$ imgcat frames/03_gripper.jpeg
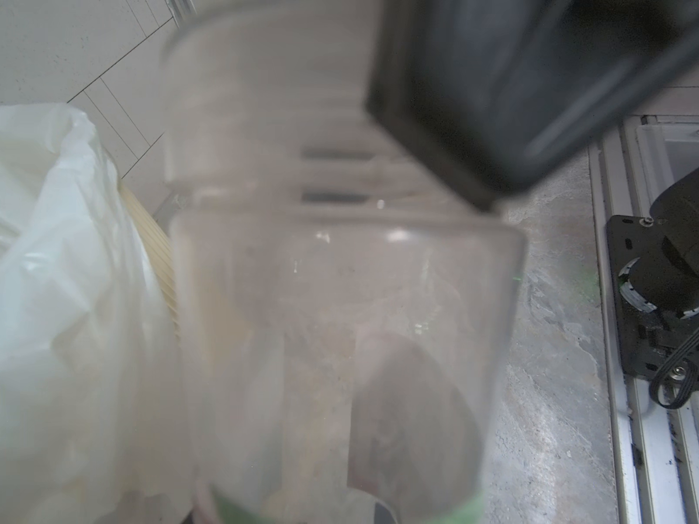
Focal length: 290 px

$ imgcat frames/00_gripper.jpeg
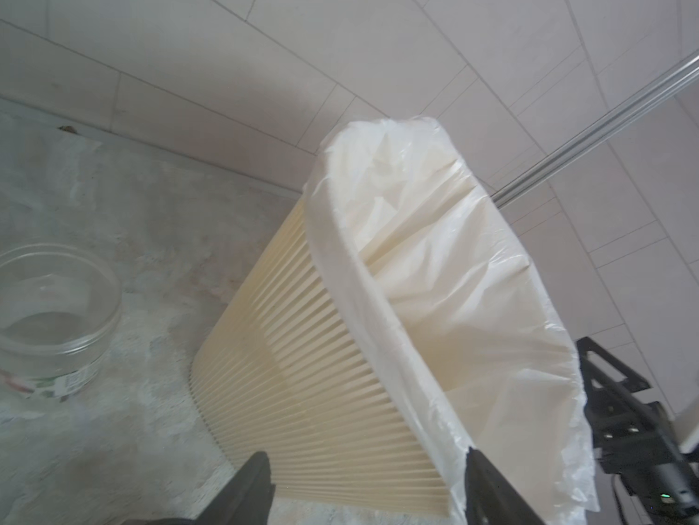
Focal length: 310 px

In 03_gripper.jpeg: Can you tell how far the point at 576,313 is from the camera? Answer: 14.1 inches or so.
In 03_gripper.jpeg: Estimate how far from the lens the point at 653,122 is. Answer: Its depth is about 19.8 inches.
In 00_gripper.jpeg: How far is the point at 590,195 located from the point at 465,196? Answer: About 22.7 inches.
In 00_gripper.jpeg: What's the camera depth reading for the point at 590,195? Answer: Somewhere near 27.2 inches.
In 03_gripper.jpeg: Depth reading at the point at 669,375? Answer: Roughly 11.9 inches.
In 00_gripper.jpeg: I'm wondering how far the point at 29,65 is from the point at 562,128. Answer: Approximately 33.8 inches.
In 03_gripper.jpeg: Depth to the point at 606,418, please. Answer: Estimated at 11.8 inches.
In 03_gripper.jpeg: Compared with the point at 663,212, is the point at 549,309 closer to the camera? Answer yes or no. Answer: No.
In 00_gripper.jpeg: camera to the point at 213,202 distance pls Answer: It's 18.8 inches away.
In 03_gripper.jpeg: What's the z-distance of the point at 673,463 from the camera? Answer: Depth: 10.9 inches.
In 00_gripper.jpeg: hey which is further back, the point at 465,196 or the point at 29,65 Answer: Looks like the point at 29,65.
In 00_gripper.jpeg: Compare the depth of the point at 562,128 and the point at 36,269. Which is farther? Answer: I think the point at 562,128.
